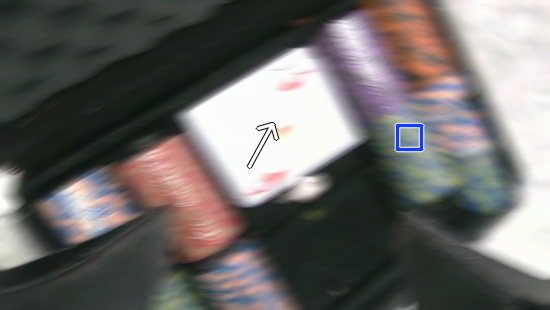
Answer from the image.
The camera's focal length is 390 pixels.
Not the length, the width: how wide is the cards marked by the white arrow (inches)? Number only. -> 3.7
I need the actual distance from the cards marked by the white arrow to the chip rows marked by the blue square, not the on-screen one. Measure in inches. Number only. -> 3.6
